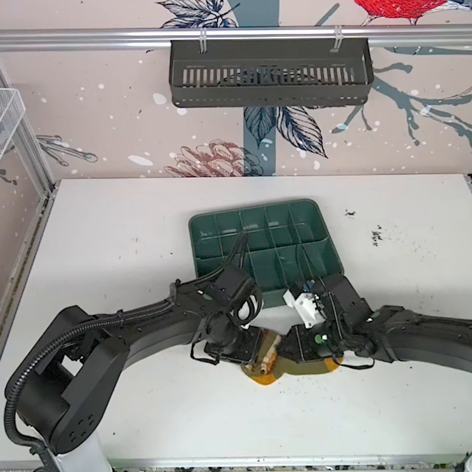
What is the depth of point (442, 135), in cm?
117.1
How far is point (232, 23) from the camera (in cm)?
95.3
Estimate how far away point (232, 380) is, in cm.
88.5
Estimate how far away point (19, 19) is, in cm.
91.4
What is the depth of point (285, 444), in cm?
81.0
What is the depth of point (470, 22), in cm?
94.7
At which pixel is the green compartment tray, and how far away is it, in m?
(286, 243), 1.104 m
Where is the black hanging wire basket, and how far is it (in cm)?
(202, 73), 95.2 cm
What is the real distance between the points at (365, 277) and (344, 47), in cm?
50.3
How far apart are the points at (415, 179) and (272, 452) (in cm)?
80.1
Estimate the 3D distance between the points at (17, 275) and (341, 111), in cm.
88.3
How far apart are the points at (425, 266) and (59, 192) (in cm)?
95.0
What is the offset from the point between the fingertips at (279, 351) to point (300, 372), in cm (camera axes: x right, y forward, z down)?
4.1, -0.8, 3.8
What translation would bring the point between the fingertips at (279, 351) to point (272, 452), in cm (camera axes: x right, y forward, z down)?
-1.8, -7.2, 16.0
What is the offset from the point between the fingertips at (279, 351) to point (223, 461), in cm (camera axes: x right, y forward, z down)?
-10.6, -8.1, 17.1
